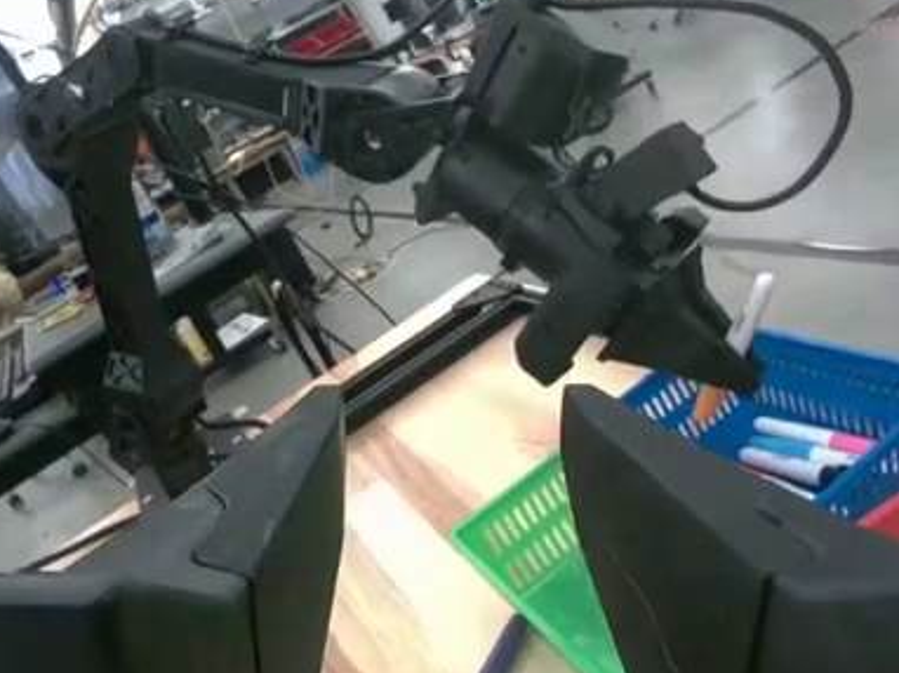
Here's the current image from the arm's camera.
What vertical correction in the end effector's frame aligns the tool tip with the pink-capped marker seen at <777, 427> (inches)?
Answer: 7.2 in down
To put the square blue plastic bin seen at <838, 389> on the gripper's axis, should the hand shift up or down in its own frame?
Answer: down
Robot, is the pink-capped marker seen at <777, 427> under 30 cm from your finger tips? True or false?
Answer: false
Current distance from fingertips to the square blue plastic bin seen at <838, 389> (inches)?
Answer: around 15.7 in
